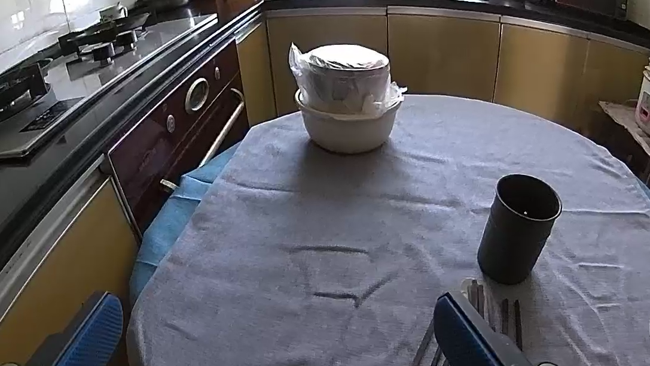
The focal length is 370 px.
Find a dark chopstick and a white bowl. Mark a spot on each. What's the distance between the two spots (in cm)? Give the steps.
Dark chopstick: at (423, 347), depth: about 31.8 cm
White bowl: at (357, 133), depth: about 56.6 cm
Offset in the image plane: about 24.4 cm
Depth offset = 56.6 - 31.8 = 24.8 cm
Distance = sqrt(offset in the image plane^2 + depth offset^2) = sqrt(24.4^2 + 24.8^2) = 34.8 cm
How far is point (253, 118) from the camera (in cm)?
109.9
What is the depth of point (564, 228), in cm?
40.3
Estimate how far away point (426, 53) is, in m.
1.161
